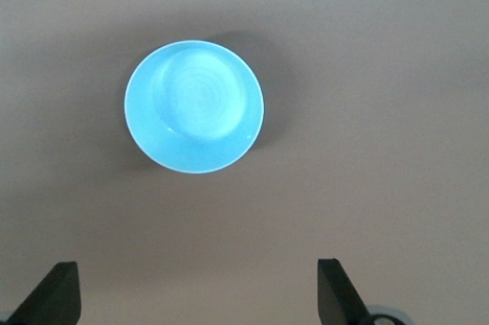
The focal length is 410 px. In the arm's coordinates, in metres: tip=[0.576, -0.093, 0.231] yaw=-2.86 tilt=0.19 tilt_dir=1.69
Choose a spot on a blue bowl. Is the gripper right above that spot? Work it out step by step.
Blue bowl: at (194, 95)
Spot straight below the gripper: (219, 108)
Error right in the image ≈ -0.024 m
Error up in the image ≈ 0.013 m
Image right, in the arm's axes = (cos(yaw), sin(yaw)) = (cos(-2.86), sin(-2.86)) = (-0.961, -0.278)
Image up, in the arm's axes = (-sin(yaw), cos(yaw)) = (0.278, -0.961)
Move = error right × image right + error up × image up = -0.024 × (-0.961, -0.278) + 0.013 × (0.278, -0.961) = (0.027, -0.006) m
Target = tip + move = (0.576, -0.093) + (0.027, -0.006) = (0.603, -0.099) m
Length of the move = √(0.027² + (-0.006)²) = 0.028 m
Lined up (within 0.02 m)? 0.028 ≥ 0.02, so no
